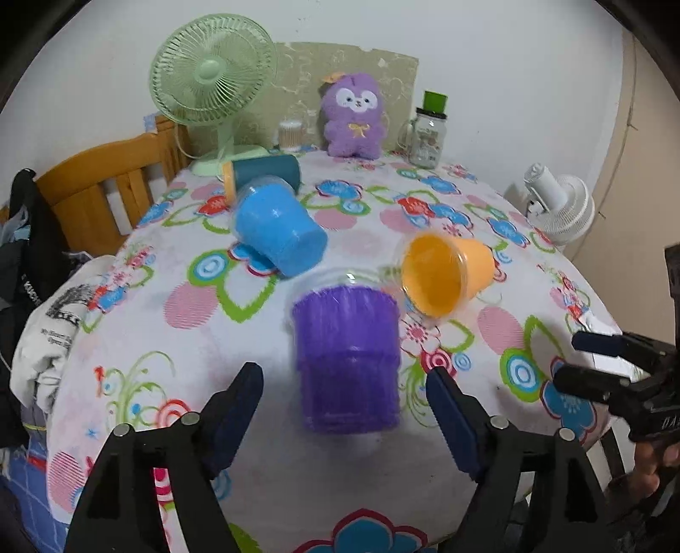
Operator: From the camera's view, does putting your hand on the right side of the blue cup located at column 270, row 221 and pushing move the blue cup located at column 270, row 221 toward the orange cup located at column 445, row 269?
(A) no
(B) yes
Robot: (A)
Operator: In which direction, leftward or rightward from the camera, would a sideways sweep of the orange cup located at column 445, row 269 bring it into contact with the blue cup located at column 270, row 221?
(A) rightward
(B) leftward
Robot: (B)
Operator: Leaving out the nearer of the plush toy and the blue cup located at column 270, row 221 to the camera, is the blue cup located at column 270, row 221 the one left?
(A) no
(B) yes
Robot: (A)
Operator: A time-of-flight sensor at the camera times light round trips. Which gives the shorter round trip: the plush toy or the purple cup located at column 345, row 327?
(A) the purple cup
(B) the plush toy
Robot: (A)
